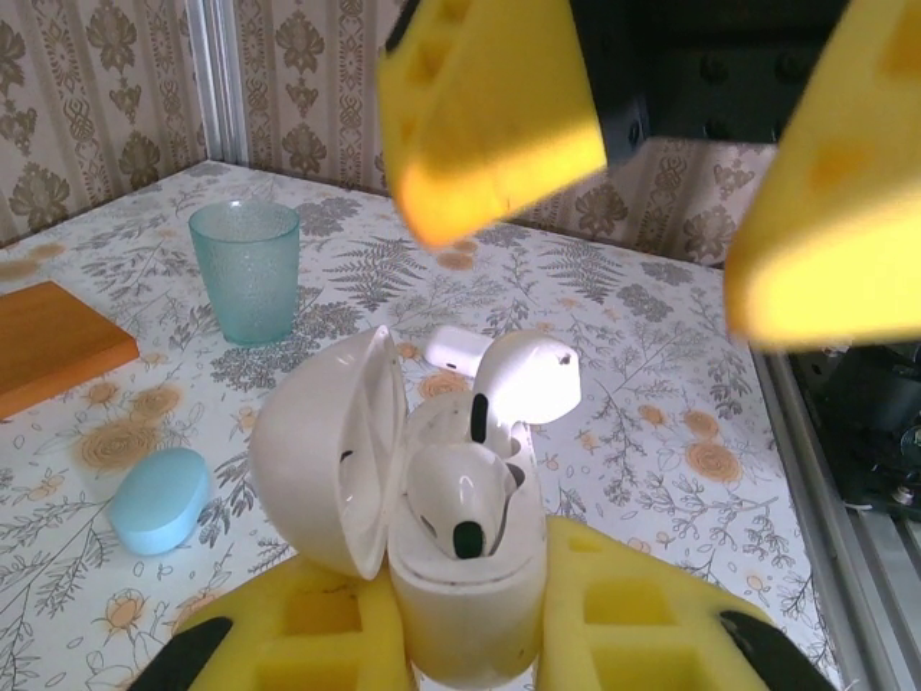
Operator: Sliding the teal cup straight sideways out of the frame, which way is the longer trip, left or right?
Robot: right
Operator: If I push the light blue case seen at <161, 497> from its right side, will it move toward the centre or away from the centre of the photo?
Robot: away from the centre
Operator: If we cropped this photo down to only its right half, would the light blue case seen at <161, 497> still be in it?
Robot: no
